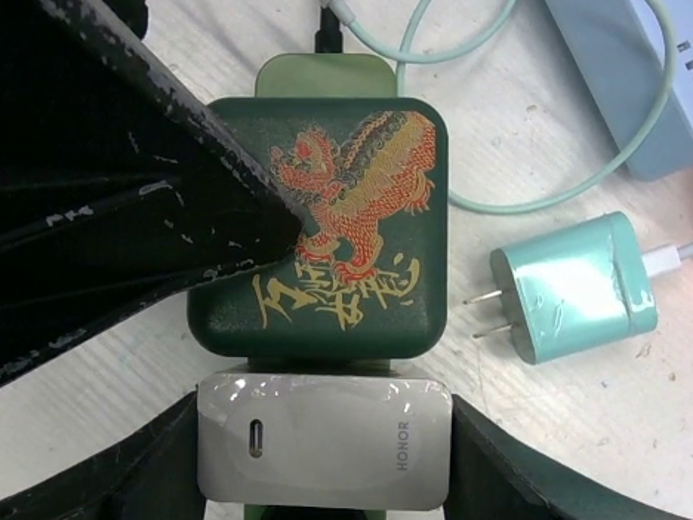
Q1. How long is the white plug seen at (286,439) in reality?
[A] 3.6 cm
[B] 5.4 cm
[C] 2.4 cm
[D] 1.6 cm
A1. [B] 5.4 cm

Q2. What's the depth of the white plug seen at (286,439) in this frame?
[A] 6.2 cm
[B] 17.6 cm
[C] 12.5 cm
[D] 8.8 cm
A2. [C] 12.5 cm

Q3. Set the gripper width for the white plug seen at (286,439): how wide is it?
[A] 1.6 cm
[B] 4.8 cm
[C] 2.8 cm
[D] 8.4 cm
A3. [C] 2.8 cm

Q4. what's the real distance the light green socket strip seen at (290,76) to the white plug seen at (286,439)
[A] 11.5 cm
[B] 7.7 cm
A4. [A] 11.5 cm

